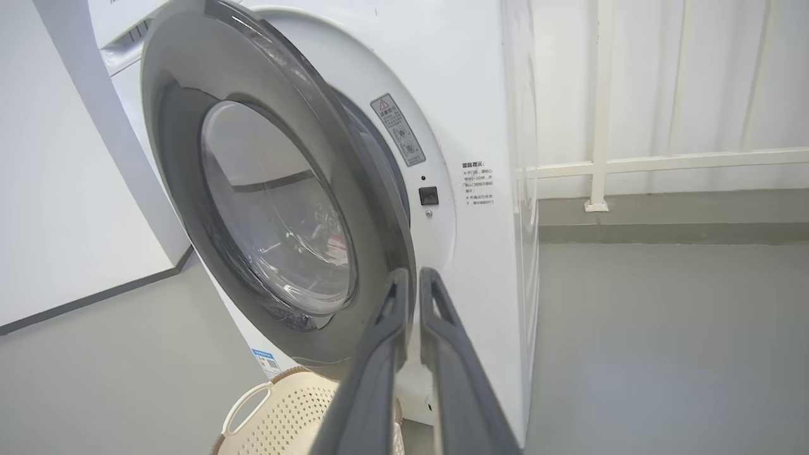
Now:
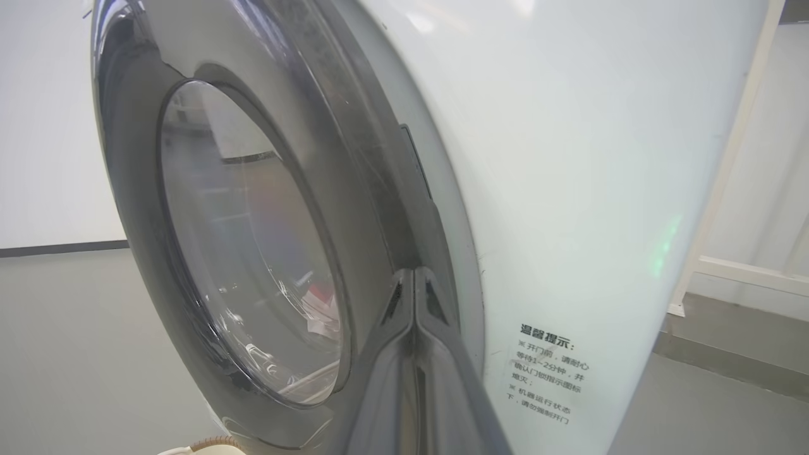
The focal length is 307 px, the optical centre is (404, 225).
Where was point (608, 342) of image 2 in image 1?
[493, 146]
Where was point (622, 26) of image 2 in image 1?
[467, 40]
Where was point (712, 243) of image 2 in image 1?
[614, 149]
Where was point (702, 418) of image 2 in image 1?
[633, 273]
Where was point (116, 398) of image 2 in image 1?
[183, 390]
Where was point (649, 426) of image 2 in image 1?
[596, 286]
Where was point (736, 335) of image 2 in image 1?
[648, 213]
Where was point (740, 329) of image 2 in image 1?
[651, 209]
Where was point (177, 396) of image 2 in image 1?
[236, 372]
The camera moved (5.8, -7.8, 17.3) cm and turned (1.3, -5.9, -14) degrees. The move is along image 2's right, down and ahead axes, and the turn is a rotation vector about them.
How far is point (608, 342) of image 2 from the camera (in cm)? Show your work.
In image 1: (493, 146)
Lens distortion: small
Without the rotation = (493, 146) rotated by (-1.3, 5.9, 14) degrees = (544, 179)
Shift in y = 179 - 342 = -163 px
Pixels from centre = 179 - 225 = -46 px
Depth = (focal length × move down - pixels from centre × move ahead) / shift = (307 × (-7.8) - (-46) × 17.3) / (-163) = (-2394.6 - (-795.8)) / (-163) = -1598.8 / (-163) = 9.8 cm
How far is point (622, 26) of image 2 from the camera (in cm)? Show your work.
In image 1: (467, 40)
Lens distortion: small
Without the rotation = (467, 40) rotated by (-1.3, 5.9, 14) degrees = (543, 68)
Shift in x = 543 - 622 = -79 px
Pixels from centre = 543 - 404 = 139 px
Depth = (focal length × move right - pixels from centre × move ahead) / shift = (307 × 5.8 - 139 × 17.3) / (-79) = (1780.6 - 2404.7) / (-79) = -624.1 / (-79) = 7.9 cm
